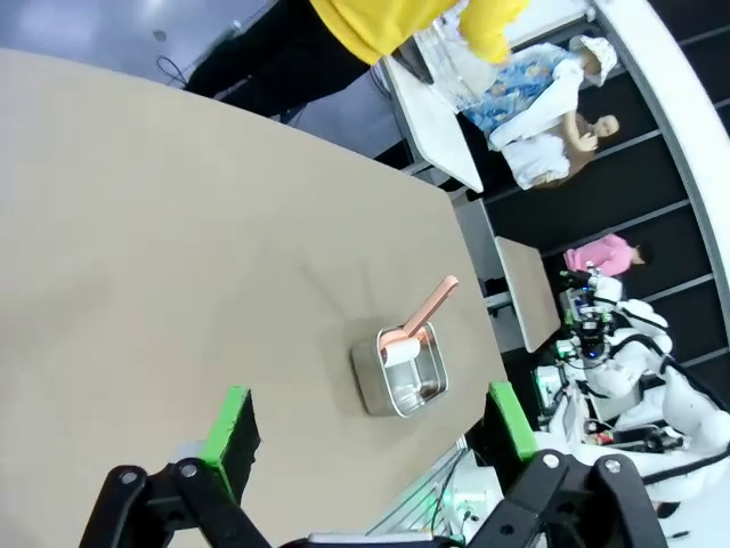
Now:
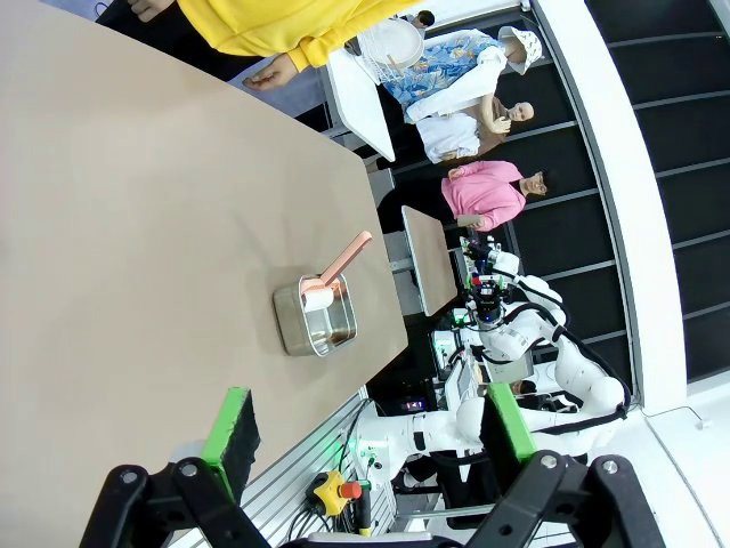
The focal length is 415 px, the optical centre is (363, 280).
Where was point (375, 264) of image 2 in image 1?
[467, 305]
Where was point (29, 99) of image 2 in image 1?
[56, 162]
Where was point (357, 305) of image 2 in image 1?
[446, 355]
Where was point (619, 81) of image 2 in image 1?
[696, 80]
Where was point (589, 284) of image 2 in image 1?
[690, 301]
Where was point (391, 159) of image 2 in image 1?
[479, 189]
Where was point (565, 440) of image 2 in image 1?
[674, 484]
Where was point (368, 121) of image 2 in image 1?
[451, 153]
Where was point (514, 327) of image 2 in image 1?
[620, 361]
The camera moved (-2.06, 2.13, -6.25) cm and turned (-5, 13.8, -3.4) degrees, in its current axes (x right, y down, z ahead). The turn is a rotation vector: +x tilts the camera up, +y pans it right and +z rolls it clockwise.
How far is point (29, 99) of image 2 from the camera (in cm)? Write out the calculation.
In image 1: (56, 162)
Lens distortion: too large to triangulate
Depth by eye ≈ 27.7 cm
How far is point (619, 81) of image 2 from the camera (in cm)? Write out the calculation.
In image 1: (696, 80)
Lens distortion: too large to triangulate
Depth by eye ≈ 287.5 cm
